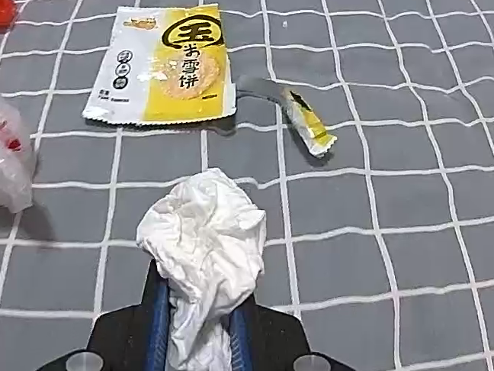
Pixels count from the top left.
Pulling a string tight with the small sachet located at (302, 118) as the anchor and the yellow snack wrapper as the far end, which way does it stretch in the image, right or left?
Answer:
Left
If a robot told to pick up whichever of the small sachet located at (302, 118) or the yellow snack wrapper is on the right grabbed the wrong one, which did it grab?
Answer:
The yellow snack wrapper
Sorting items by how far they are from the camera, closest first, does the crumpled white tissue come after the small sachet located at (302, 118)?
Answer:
No
